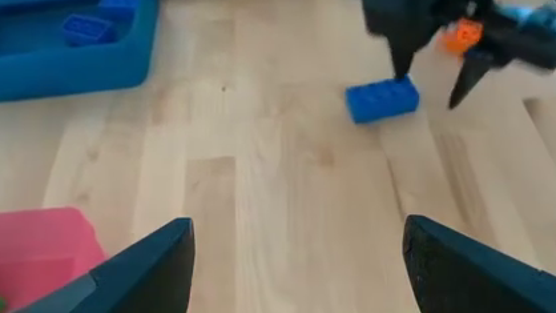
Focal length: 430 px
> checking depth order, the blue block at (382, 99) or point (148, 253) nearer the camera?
Point (148, 253)
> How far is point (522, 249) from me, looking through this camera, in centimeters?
~34.1 cm
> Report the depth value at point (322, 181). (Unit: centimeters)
~39.4 cm
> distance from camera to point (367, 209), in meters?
~0.374 m
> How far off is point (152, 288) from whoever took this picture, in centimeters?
~7.7 cm
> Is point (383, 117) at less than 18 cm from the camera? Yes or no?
No
